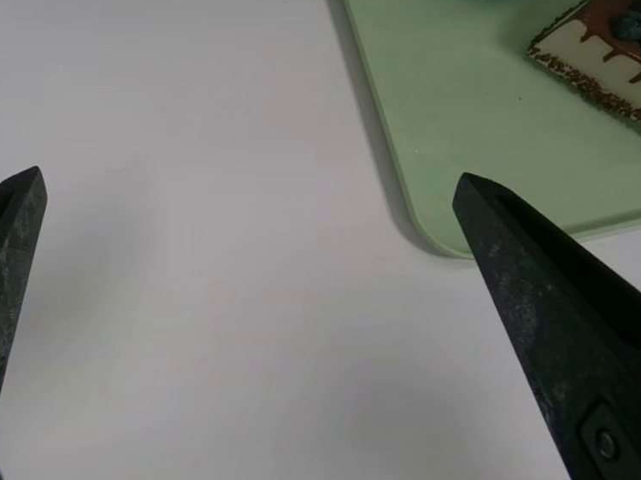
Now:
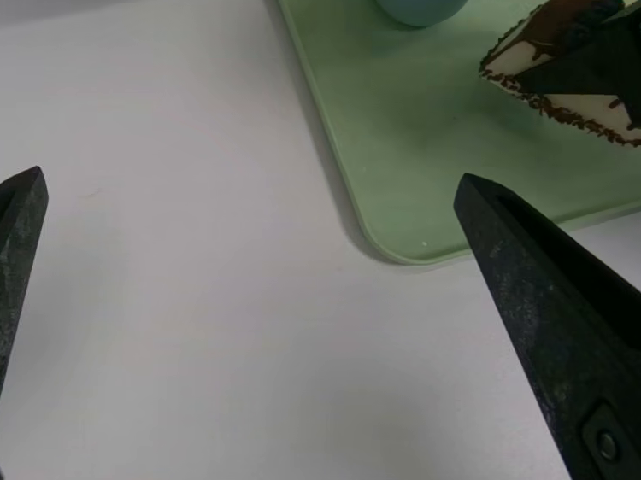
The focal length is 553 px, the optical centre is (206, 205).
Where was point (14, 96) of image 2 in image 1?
[45, 61]
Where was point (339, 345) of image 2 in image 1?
[379, 341]
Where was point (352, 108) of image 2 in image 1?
[407, 85]
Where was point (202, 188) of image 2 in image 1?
[241, 167]
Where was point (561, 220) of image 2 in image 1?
[634, 218]
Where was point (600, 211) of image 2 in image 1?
out of view
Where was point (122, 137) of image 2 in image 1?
[157, 110]
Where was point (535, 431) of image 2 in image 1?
hidden
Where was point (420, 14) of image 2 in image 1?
out of view
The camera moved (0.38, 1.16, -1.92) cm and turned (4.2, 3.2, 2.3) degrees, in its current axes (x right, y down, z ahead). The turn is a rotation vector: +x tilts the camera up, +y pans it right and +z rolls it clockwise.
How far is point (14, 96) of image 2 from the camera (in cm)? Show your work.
Match in image 1: (45, 61)
Lens distortion: small
Without the rotation = (45, 61) rotated by (-4.2, -3.2, -2.3) degrees = (9, 109)
Shift in y = 109 − 96 = 13 px
Pixels from centre = 109 − 205 = -96 px
Depth = (focal length × move down − pixels from centre × move ahead) / shift = (553 × 1.16 − (-96) × (-1.92)) / 13 = (641.48 − 184.32) / 13 = 457.16 / 13 = 35.2 cm
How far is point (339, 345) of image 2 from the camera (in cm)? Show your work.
Match in image 1: (379, 341)
Lens distortion: small
Without the rotation = (379, 341) rotated by (-4.2, -3.2, -2.3) degrees = (355, 376)
Shift in y = 376 − 345 = 31 px
Pixels from centre = 376 − 205 = 171 px
Depth = (focal length × move down − pixels from centre × move ahead) / shift = (553 × 1.16 − 171 × (-1.92)) / 31 = (641.48 − (-328.32)) / 31 = 969.8 / 31 = 31.3 cm
